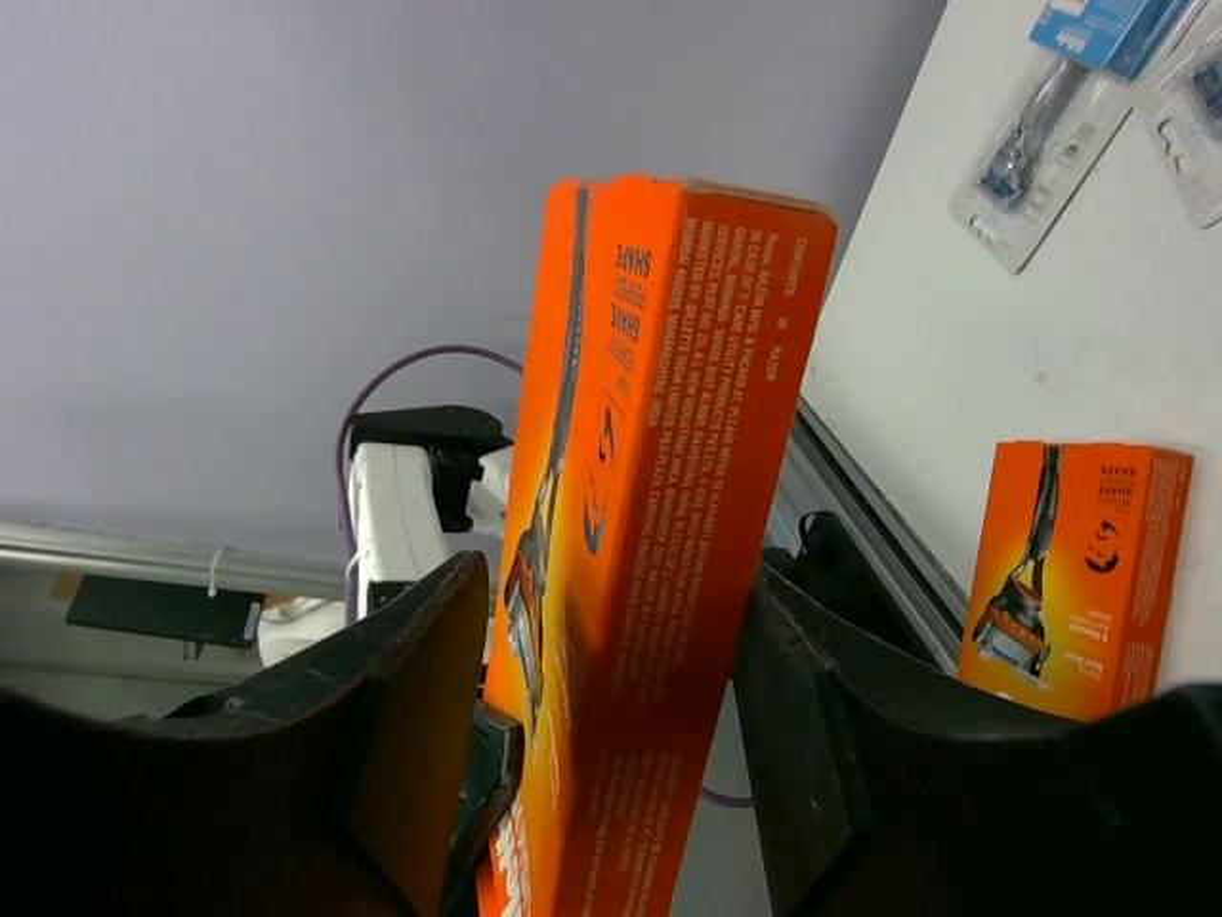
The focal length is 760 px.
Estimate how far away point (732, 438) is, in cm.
10.3
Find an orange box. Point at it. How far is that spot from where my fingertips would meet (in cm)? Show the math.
Where the fingertips would meet: pixel (592, 550), depth ≈ 14.9 cm
Orange box: pixel (1083, 520), depth ≈ 37.7 cm
Forward = object depth - fingertip depth = 37.7 - 14.9 = 22.8 cm
Right of the fingertips ≈ 24.4 cm
Down from the fingertips ≈ 1.4 cm
Total distance = sqrt(forward^2 + right^2 + down^2) = sqrt(22.8^2 + 24.4^2 + 1.4^2) = 33.4 cm
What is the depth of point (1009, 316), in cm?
48.3
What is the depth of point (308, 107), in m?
0.61
